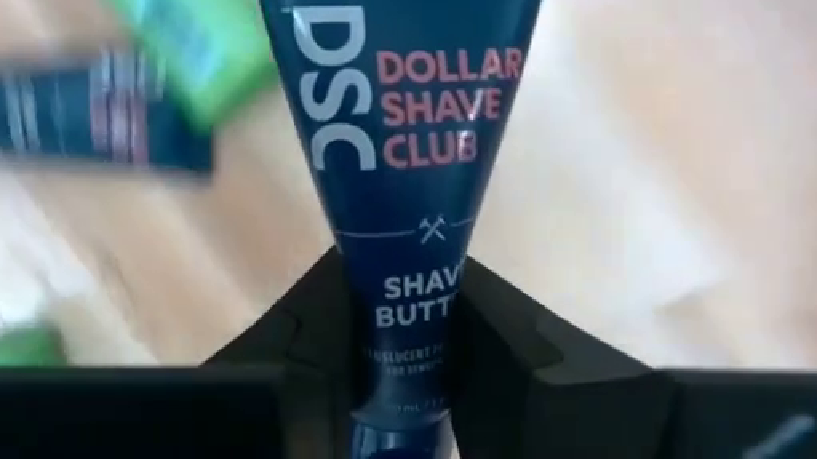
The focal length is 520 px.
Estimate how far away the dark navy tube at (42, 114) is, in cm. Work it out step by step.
True size ≈ 2.9 cm
Edge pixels: (39, 159), (46, 65)
Size in the image = √((46 − 39)² + (159 − 65)²) = 94 px
Depth = focal length × true size / size in the image = 520 × 2.9 / 94 = 16.0 cm
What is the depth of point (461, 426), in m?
0.083
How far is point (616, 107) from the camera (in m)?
0.149
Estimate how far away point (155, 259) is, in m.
0.183
